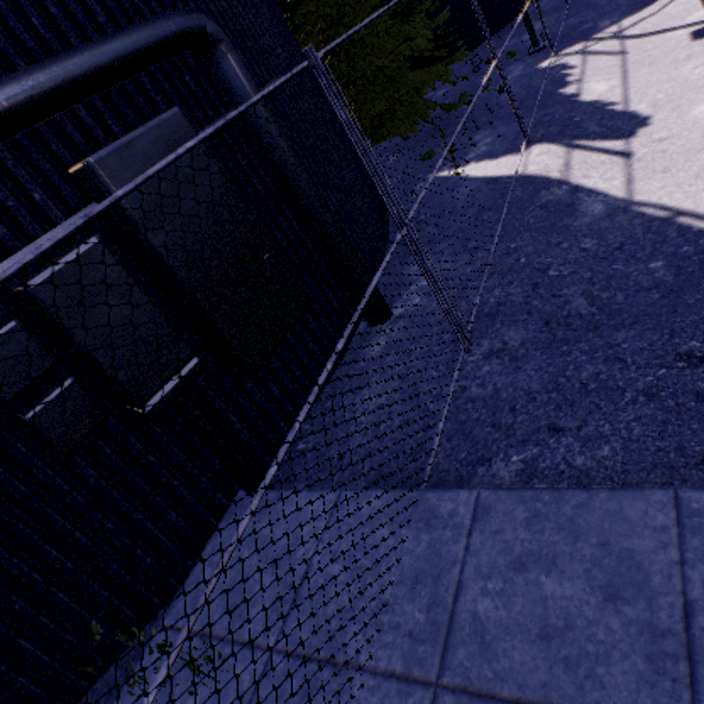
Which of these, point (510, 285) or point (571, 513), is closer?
point (571, 513)

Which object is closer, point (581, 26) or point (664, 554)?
point (664, 554)

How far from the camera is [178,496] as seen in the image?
5029 millimetres

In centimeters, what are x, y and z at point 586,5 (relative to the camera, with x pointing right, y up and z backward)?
(706, 1042, -1490)

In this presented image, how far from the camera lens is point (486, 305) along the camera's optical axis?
5.90 metres

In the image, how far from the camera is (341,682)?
3.50 m

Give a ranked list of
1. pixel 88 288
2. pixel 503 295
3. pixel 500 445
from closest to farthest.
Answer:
pixel 88 288 < pixel 500 445 < pixel 503 295

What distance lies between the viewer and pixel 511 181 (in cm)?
771

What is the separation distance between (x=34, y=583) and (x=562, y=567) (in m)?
3.78

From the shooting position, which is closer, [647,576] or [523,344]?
[647,576]

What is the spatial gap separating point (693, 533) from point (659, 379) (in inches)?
57.9

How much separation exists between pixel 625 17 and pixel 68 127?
1384cm

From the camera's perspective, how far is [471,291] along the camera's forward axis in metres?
6.26

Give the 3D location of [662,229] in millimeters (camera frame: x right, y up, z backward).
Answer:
(3487, 1394, -5823)

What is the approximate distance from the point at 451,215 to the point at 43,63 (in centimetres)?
582

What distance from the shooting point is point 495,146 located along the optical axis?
9.56 metres

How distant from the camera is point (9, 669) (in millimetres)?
4383

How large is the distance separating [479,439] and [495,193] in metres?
4.80

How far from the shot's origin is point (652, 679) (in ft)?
8.81

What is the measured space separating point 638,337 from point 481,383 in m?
1.40

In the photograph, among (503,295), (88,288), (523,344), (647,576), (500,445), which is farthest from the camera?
(503,295)

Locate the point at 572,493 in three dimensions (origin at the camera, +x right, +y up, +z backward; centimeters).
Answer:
(143, -89, -357)

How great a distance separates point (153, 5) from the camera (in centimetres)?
497
